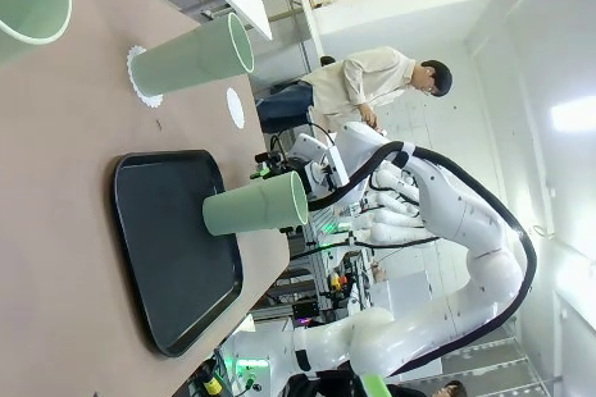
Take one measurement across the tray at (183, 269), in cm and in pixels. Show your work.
Actual size ≈ 26.2 cm
Edges: (158, 153), (200, 334)
Apparent size = sqrt((200 - 158)^2 + (334 - 153)^2) = 186 px
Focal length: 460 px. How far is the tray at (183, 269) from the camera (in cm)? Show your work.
Depth = focal length * actual size / apparent size = 460 * 26.2 / 186 = 64.8 cm
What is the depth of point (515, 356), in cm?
368.1
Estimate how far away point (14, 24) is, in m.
0.251
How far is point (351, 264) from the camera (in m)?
2.839
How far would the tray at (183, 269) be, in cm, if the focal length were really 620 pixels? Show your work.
Depth = focal length * actual size / apparent size = 620 * 26.2 / 186 = 87.3 cm
